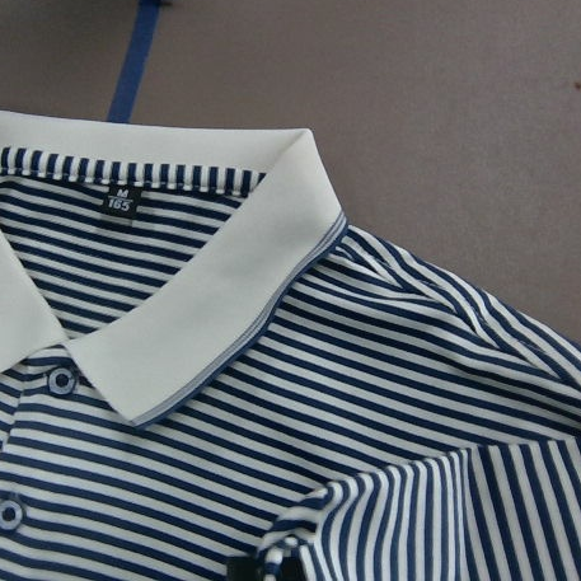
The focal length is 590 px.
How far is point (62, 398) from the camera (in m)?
0.22
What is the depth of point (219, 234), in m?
0.23
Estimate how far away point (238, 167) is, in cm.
24.0
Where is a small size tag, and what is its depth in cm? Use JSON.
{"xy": [121, 200], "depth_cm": 24.1}
